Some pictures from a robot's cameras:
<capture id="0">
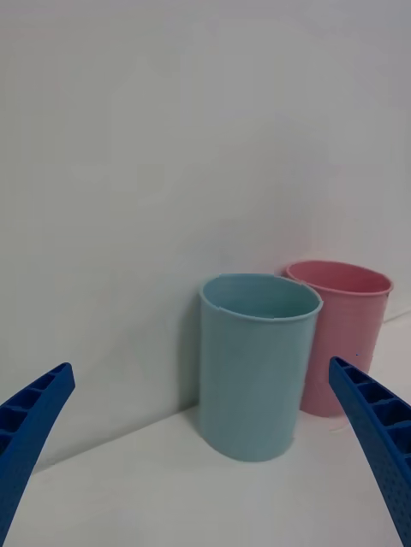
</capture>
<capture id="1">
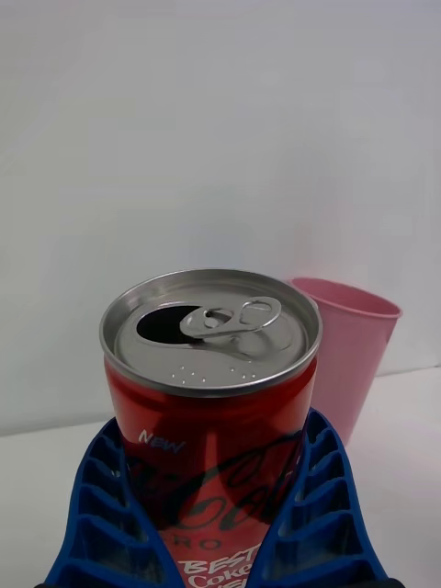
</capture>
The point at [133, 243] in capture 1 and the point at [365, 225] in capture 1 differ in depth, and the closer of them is the point at [133, 243] in capture 1.
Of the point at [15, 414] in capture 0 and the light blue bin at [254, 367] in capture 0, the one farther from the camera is the light blue bin at [254, 367] in capture 0.
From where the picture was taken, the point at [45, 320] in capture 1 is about 17 inches away.
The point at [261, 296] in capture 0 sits 21 inches from the camera.
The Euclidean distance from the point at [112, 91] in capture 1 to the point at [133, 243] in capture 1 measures 6 inches.
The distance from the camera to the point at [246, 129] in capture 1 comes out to 18 inches.
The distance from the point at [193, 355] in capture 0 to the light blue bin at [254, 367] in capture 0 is 6 inches.
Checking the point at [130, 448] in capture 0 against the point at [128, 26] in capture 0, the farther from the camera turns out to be the point at [130, 448] in capture 0.
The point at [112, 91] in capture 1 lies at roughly 15 inches from the camera.
